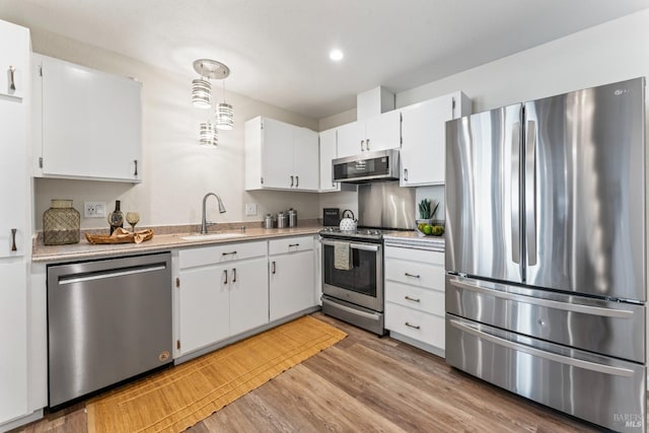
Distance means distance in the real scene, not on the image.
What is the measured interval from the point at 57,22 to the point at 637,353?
396 centimetres

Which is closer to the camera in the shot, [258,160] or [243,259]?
[243,259]

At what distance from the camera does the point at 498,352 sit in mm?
1737

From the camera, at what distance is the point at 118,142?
2.06m

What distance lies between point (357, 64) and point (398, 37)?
489 millimetres

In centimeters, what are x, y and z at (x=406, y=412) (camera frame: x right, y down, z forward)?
(48, 114, 162)

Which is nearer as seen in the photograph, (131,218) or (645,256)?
(645,256)

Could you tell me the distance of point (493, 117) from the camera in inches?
69.4

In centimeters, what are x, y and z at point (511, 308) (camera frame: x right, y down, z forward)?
(115, 57, 170)

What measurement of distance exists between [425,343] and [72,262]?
2.49m

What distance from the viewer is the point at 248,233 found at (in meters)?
2.76

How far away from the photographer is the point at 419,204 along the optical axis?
289cm

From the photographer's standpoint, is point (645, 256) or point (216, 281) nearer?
point (645, 256)

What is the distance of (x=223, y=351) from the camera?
7.49 feet

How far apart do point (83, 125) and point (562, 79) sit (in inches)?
140

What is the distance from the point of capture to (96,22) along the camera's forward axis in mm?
1915

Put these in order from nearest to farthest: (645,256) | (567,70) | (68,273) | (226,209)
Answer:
(645,256) < (68,273) < (567,70) < (226,209)

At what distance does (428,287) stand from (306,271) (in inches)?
49.7

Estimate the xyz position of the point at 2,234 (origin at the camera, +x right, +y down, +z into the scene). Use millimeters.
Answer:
(-1624, 92, 1396)

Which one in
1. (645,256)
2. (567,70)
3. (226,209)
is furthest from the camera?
(226,209)

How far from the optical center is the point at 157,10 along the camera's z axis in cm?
179

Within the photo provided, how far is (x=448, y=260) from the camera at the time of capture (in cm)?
199

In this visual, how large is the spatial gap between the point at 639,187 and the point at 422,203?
5.11 ft
